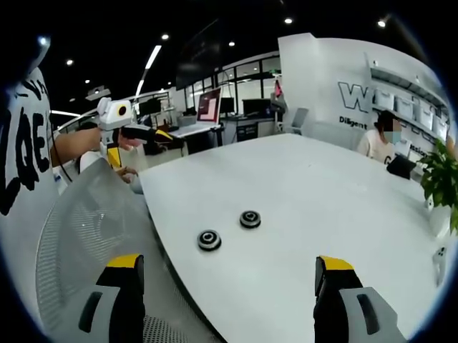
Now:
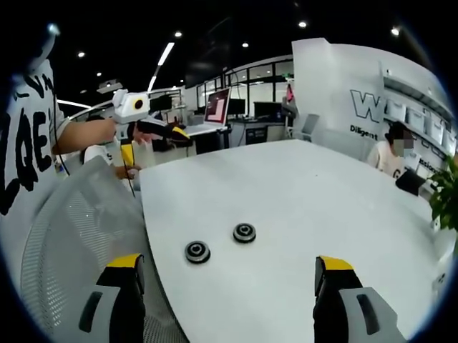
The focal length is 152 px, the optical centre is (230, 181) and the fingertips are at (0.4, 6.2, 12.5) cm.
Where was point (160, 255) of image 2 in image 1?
[172, 246]
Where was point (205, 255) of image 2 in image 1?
[216, 242]
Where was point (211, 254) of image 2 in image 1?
[222, 241]
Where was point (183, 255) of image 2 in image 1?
[196, 243]
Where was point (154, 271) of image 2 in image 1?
[166, 264]
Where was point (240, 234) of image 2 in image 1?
[247, 220]
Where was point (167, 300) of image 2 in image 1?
[186, 290]
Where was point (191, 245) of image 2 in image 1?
[203, 234]
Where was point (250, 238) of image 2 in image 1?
[255, 223]
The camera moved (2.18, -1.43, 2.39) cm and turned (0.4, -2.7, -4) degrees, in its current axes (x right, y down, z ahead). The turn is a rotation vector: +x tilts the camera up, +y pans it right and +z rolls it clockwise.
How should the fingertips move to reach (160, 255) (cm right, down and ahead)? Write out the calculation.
Same point in image 1: (172, 246)
Lens distortion: too large to triangulate
Depth by eye: about 23.3 cm
Right of the camera: about -12.8 cm
Down from the camera: about 13.5 cm
Offset = (right, down, depth) - fingertips = (-12.8, 13.5, 23.3) - (0.4, 6.2, 12.5) = (-13.2, 7.3, 10.8) cm
Between the fingers? no
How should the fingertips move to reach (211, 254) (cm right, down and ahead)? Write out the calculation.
Same point in image 1: (222, 241)
Lens distortion: too large to triangulate
Depth by eye: about 24.3 cm
Right of the camera: about -3.3 cm
Down from the camera: about 12.7 cm
Offset = (right, down, depth) - fingertips = (-3.3, 12.7, 24.3) - (0.4, 6.2, 12.5) = (-3.7, 6.5, 11.8) cm
Between the fingers? no
